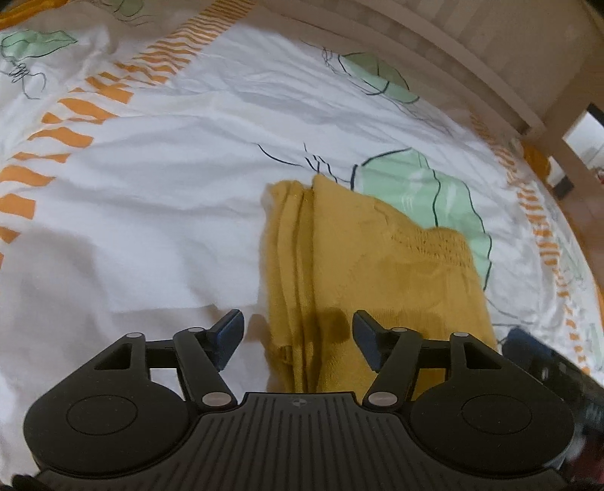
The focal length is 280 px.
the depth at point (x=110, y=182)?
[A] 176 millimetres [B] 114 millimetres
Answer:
A
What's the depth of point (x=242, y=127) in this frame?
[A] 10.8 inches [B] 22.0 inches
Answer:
A
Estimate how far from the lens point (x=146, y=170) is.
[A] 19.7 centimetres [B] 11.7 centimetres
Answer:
A
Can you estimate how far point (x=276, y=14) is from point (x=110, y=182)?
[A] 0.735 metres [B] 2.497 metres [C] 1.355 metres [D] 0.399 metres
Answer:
A
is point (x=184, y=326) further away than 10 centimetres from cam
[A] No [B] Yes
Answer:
B
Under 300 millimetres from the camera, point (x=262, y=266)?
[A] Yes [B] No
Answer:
A
